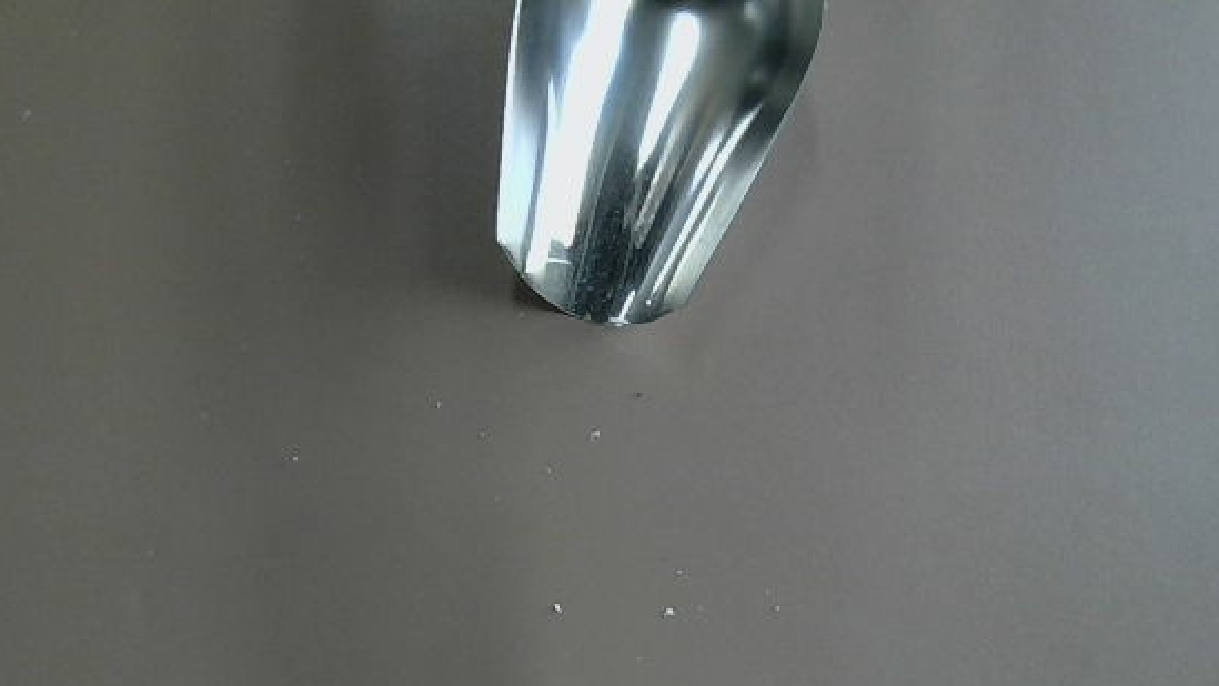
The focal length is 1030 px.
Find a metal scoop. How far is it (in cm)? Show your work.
Position in the image: (645, 132)
Endpoints: (500, 132), (770, 148)
Size in pixels = sqrt((770 - 500)^2 + (148 - 132)^2) = 270 px
Physical size: about 8.8 cm
Distance from the camera = focal length * physical size / size in pixels = 1030 * 8.8 / 270 = 33.6 cm
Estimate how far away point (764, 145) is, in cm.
33.3
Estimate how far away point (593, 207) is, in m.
0.344
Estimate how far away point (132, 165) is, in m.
0.365
